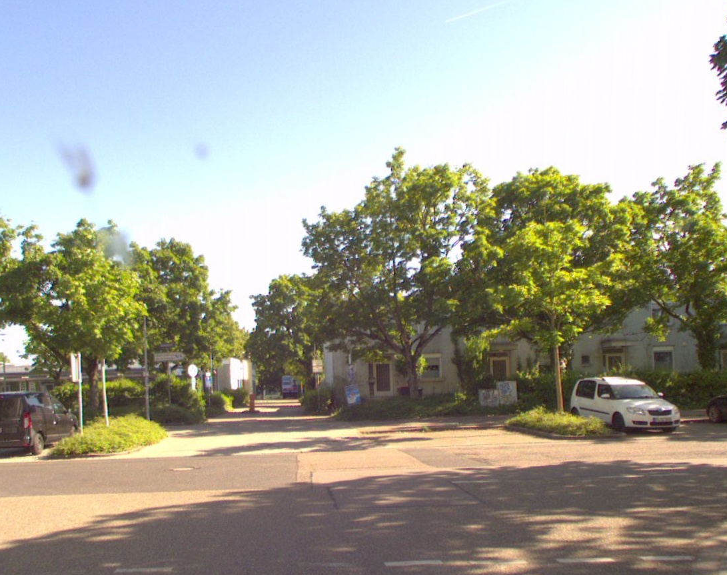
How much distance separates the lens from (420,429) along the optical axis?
70.0ft

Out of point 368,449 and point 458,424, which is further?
point 458,424

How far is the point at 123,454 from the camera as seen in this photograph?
16325mm

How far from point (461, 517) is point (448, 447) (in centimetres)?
899

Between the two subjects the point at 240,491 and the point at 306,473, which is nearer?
the point at 240,491

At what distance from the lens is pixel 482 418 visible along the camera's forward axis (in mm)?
24543

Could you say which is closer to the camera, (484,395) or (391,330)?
(484,395)

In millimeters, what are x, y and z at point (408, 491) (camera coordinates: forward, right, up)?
(8800, 597, -2812)

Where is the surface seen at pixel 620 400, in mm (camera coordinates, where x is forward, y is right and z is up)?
(19322, 7336, -3315)

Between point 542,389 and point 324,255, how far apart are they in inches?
428

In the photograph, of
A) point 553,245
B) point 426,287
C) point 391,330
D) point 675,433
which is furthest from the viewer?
point 391,330

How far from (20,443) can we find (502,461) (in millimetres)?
12791

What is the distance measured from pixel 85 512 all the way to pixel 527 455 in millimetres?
8855

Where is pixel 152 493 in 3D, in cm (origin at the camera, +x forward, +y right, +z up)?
(907, -319, -303)

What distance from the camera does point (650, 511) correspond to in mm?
7505

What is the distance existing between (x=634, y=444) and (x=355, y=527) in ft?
35.8

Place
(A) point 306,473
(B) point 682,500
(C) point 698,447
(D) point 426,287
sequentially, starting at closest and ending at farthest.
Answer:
(B) point 682,500, (A) point 306,473, (C) point 698,447, (D) point 426,287

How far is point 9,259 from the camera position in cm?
2381

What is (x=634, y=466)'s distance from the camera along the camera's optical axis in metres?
11.2

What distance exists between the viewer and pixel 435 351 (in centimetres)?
3802

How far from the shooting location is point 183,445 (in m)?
18.2

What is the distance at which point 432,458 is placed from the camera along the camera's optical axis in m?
13.2

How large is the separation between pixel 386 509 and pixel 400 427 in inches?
563
